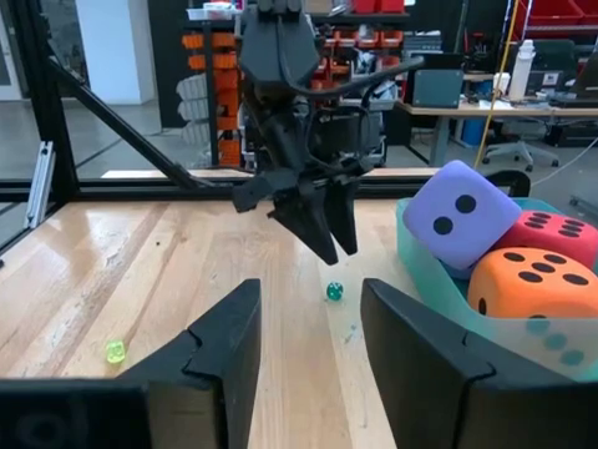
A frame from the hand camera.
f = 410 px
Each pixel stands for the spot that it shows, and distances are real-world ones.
(1) I'd like to know the distance between the spot at [89, 233] and the spot at [202, 56].
Solution: 222.4 cm.
(2) When you look at this photo, can you tell me which of the two, the spot at [202, 56] or the spot at [467, 34], is positioned farther away from the camera that took it?
Solution: The spot at [467, 34].
(3) Length of the straight line joining the spot at [467, 34] and the spot at [244, 218]?
Solution: 435.2 cm.
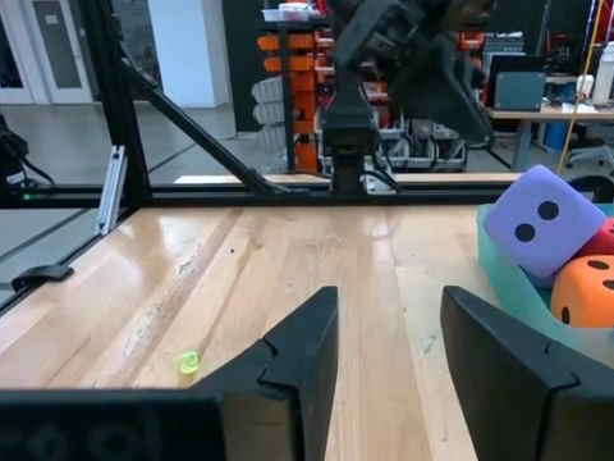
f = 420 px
(4) I'd like to know the distance between the spot at [344, 369] and the spot at [467, 295].
Solution: 27.8 cm.
(5) When you look at this photo, can you tell me which of the two, the spot at [467, 295] or the spot at [344, 369], is positioned farther away from the camera that took it?
Solution: The spot at [344, 369].
(6) Length of the straight line joining the spot at [76, 219] and the spot at [317, 183]?
Solution: 268.5 cm.
